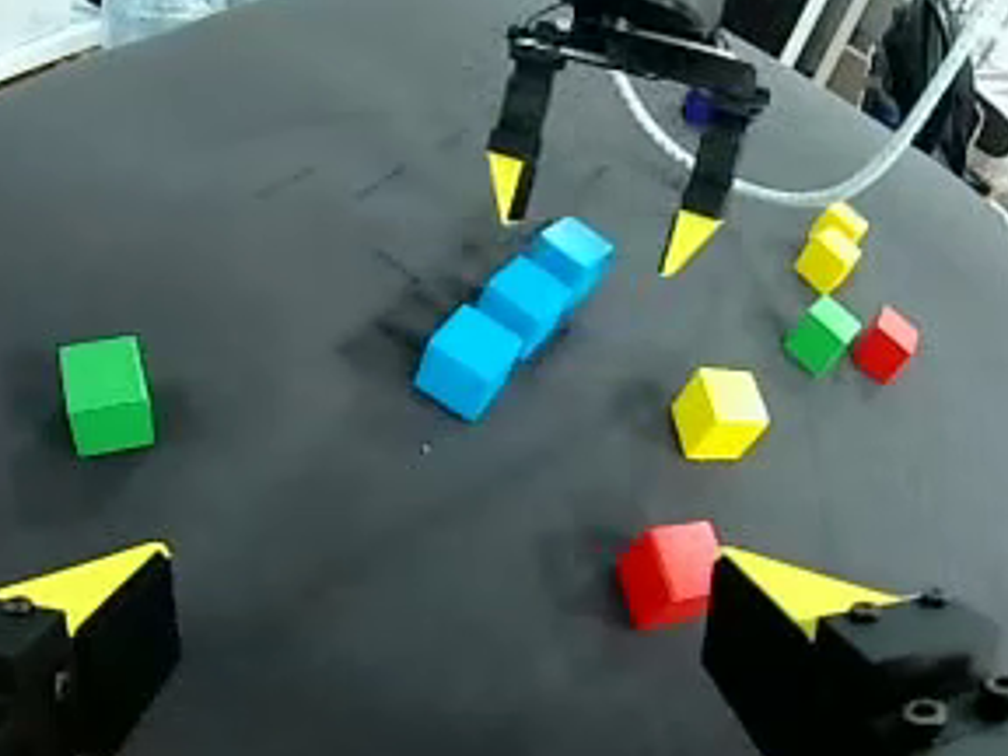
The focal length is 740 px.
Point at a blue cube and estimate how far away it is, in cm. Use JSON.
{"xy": [470, 351], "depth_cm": 29.4}
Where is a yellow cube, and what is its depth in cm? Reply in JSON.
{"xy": [722, 414], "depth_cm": 30.2}
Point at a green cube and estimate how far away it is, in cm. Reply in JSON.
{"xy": [106, 393], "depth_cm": 23.7}
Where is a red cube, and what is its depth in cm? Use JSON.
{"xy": [666, 568], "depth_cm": 24.0}
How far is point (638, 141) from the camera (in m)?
0.524
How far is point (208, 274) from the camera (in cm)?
32.8
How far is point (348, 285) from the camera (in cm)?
34.6
